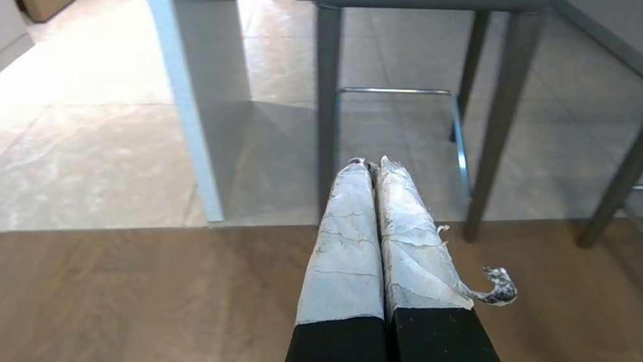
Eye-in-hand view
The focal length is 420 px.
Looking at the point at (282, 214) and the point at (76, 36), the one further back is the point at (76, 36).
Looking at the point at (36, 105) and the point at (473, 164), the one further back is the point at (36, 105).
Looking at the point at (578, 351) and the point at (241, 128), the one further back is the point at (241, 128).
